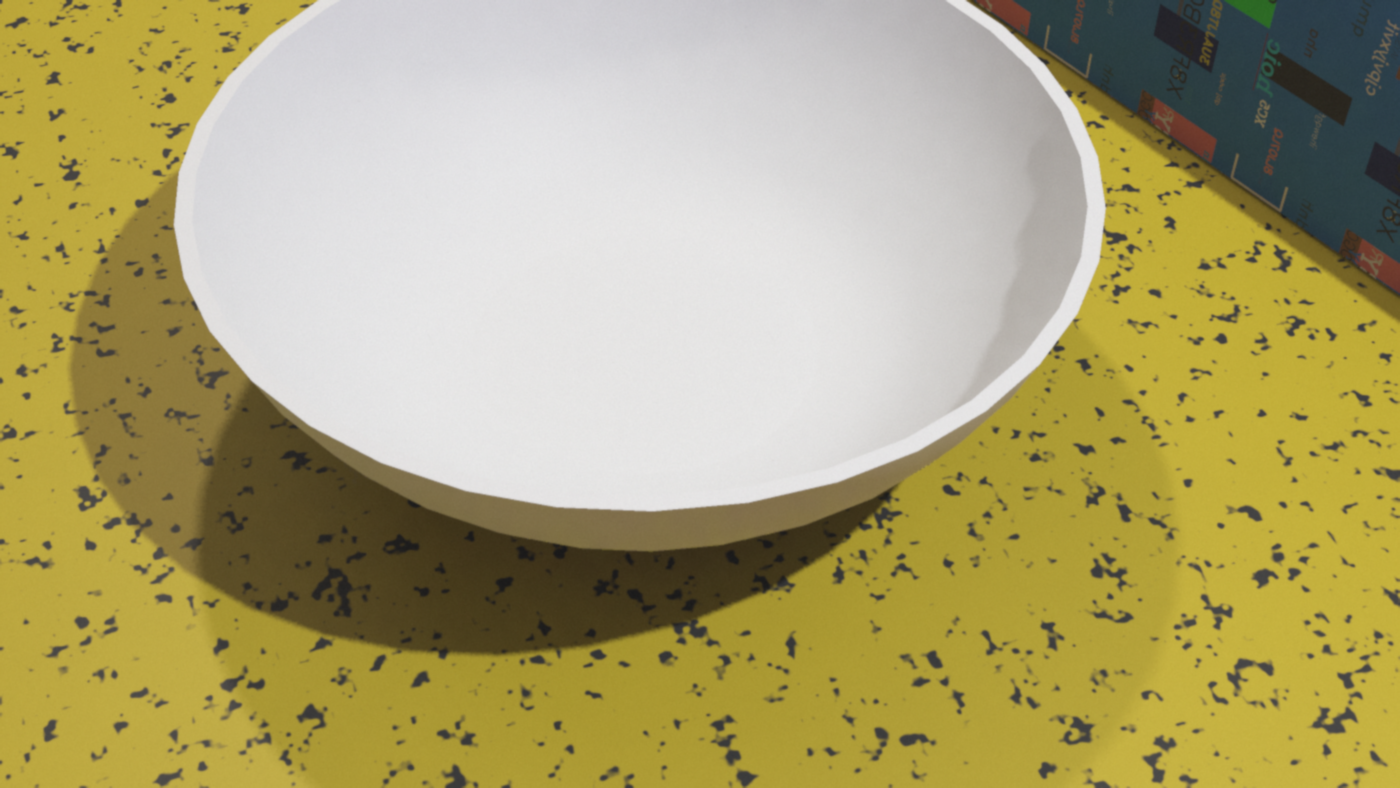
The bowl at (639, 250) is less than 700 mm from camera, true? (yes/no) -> Yes
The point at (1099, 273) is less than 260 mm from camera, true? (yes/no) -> No
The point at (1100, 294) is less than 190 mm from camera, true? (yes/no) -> No
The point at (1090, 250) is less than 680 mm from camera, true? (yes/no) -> Yes
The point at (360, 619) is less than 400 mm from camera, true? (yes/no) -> Yes
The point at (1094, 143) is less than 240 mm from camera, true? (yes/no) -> No
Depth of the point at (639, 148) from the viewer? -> 405 mm
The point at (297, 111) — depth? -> 371 mm
